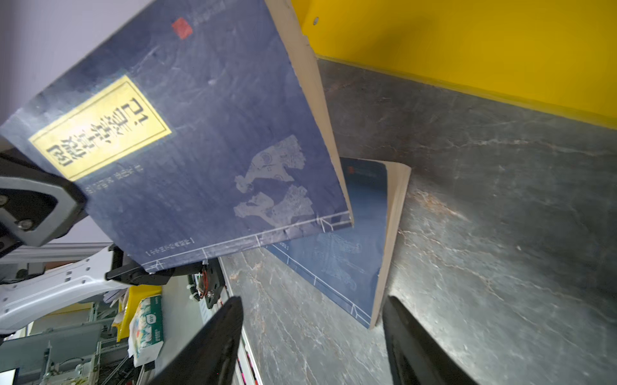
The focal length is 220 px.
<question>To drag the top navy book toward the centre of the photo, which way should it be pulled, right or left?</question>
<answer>right</answer>
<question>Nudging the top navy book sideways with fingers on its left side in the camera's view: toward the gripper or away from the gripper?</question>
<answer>toward the gripper</answer>
